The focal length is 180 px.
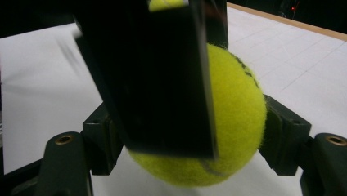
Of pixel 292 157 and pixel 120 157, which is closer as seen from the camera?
pixel 292 157

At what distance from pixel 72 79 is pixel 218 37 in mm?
197

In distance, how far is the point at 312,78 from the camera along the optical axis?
235 mm

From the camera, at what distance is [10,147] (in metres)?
0.157

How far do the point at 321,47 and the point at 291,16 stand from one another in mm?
1624

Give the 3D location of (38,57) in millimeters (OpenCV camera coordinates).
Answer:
(-208, -62, 272)

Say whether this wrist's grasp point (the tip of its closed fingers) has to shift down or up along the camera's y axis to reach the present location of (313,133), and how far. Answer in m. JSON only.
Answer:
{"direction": "down", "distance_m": 0.028}

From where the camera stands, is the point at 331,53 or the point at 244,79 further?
the point at 331,53

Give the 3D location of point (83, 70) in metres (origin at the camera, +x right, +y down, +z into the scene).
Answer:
(-0.126, -0.040, 0.249)

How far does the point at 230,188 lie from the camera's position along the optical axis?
0.436 feet

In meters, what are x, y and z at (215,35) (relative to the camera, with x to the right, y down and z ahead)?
(0.029, -0.043, 0.123)

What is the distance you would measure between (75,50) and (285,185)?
32.2 cm

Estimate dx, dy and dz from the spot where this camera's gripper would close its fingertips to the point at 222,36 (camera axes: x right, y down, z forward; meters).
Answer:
(0.025, -0.049, 0.009)

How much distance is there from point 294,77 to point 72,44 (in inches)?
13.56

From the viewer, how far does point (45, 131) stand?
17.0 cm

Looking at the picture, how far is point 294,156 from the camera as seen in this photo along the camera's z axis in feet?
0.206

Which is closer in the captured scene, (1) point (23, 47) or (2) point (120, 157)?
(2) point (120, 157)

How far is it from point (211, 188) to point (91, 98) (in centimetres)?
15.9

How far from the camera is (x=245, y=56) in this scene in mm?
275

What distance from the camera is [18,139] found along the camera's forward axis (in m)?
0.164

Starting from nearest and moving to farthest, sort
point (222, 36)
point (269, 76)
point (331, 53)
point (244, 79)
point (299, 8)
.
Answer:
point (244, 79) → point (222, 36) → point (269, 76) → point (331, 53) → point (299, 8)

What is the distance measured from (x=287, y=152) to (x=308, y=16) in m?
1.838

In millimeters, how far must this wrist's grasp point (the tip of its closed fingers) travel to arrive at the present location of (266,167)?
91

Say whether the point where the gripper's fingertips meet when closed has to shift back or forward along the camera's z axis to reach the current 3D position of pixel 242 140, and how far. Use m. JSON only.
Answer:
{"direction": "back", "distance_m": 0.058}

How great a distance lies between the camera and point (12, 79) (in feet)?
0.759

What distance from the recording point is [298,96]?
209 mm

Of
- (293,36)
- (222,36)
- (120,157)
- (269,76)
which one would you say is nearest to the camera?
(222,36)
